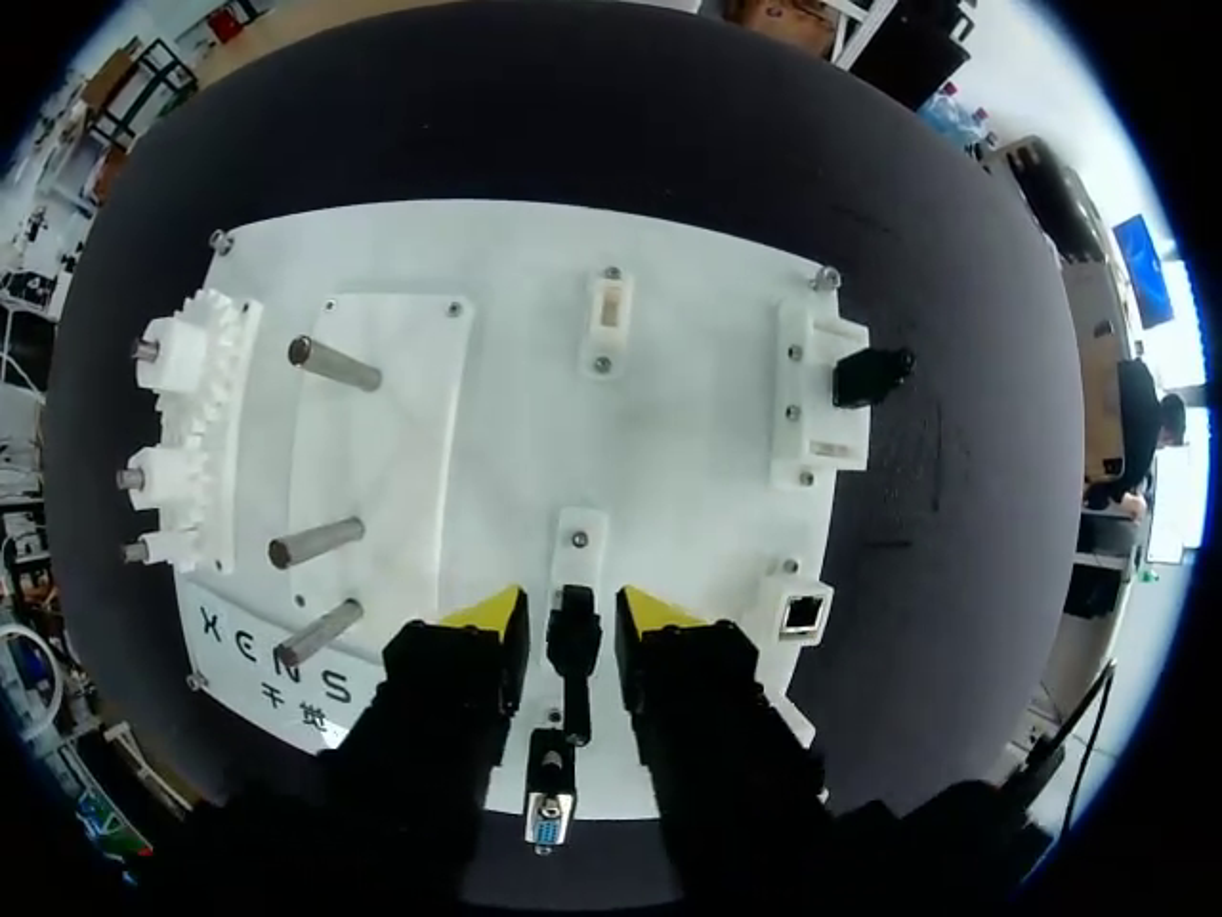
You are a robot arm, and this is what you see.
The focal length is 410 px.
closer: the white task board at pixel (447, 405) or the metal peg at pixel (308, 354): metal peg
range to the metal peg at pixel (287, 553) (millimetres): 75
